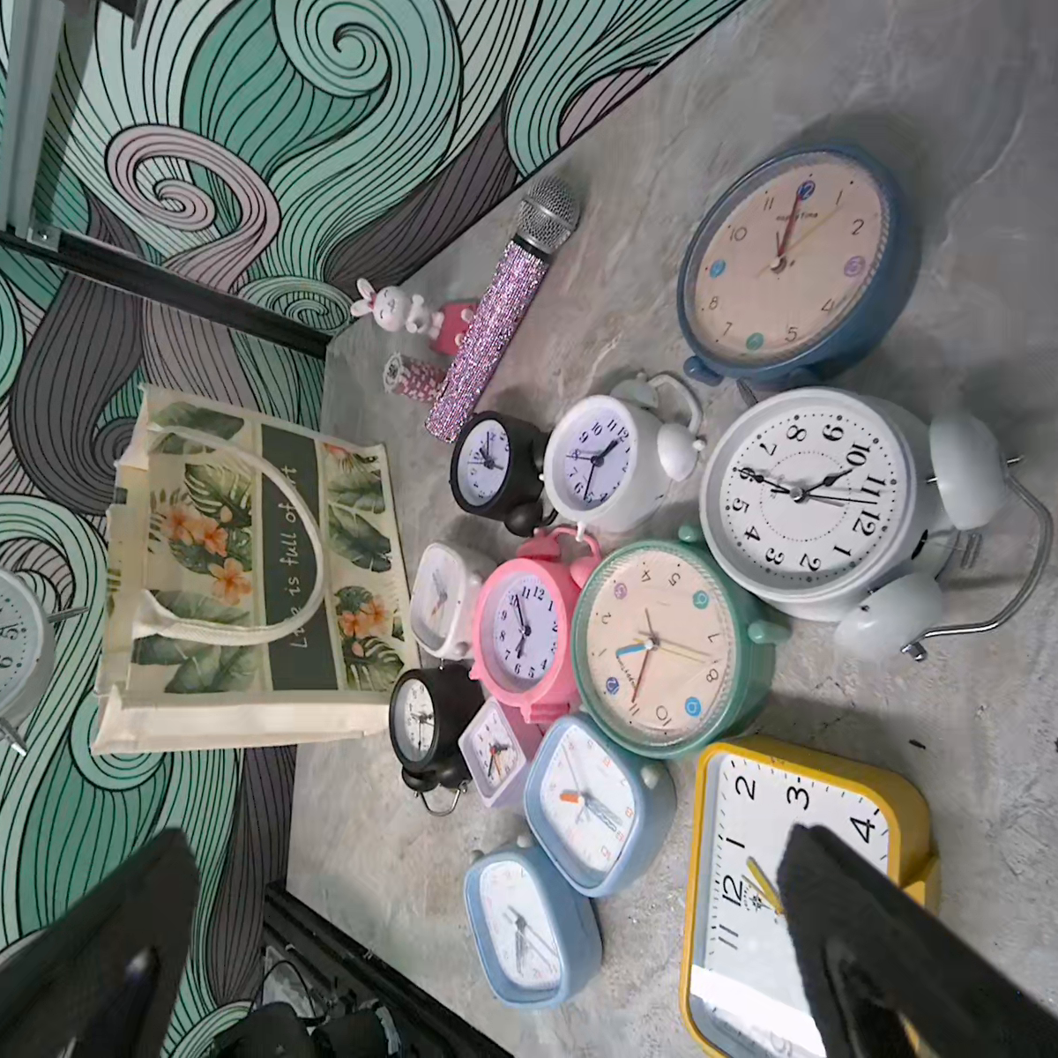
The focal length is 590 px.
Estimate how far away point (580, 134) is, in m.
0.572
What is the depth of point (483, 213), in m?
0.676
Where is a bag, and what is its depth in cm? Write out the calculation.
Position in the image: (258, 567)
Endpoints: (246, 745), (272, 418)
Apparent span = sqrt((272 - 246)**2 + (745 - 418)**2) = 328 px
Real span ~ 31.4 cm
Distance = focal length * real span / apparent span = 590 * 31.4 / 328 = 56.5 cm
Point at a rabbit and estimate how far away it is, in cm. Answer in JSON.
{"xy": [395, 307], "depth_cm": 61.0}
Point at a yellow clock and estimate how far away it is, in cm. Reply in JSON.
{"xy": [752, 805], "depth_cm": 32.0}
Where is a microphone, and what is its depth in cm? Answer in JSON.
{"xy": [496, 338], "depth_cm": 55.7}
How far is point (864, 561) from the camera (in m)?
0.278
